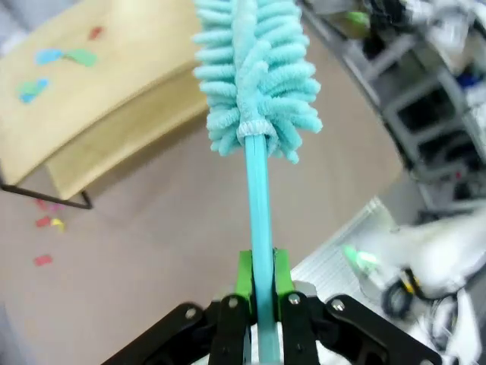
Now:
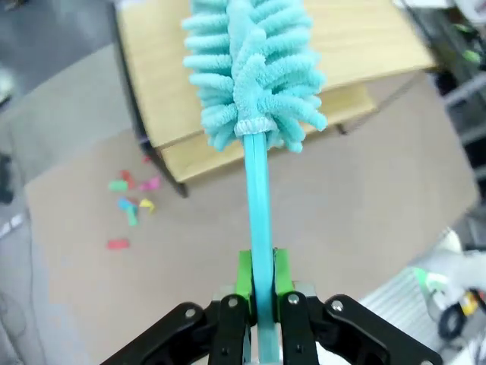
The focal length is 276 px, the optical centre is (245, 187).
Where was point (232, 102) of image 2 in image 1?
moved
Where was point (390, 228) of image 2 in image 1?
[296, 214]
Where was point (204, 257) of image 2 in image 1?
[113, 263]
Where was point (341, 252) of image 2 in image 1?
[242, 245]
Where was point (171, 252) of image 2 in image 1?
[85, 262]
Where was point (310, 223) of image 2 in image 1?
[206, 220]
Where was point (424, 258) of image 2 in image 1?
[353, 237]
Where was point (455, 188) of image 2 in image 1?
[373, 164]
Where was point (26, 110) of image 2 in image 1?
out of view
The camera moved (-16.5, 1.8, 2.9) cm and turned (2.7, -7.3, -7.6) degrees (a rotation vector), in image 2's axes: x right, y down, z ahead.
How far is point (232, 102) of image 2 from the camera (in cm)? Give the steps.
Match in image 1: it moved, so can't triangulate
Depth ≈ 12.5 cm
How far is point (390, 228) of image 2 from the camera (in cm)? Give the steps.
Match in image 1: (296, 214)
Lens distortion: too large to triangulate
Depth ≈ 61.9 cm
